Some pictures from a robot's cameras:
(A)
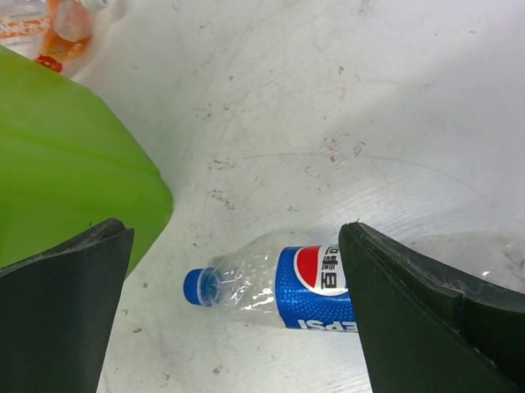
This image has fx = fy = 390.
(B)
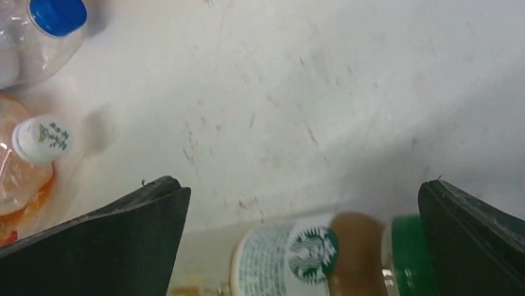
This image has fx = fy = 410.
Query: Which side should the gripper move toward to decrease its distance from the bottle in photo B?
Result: left
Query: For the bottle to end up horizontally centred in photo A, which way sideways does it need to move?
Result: right
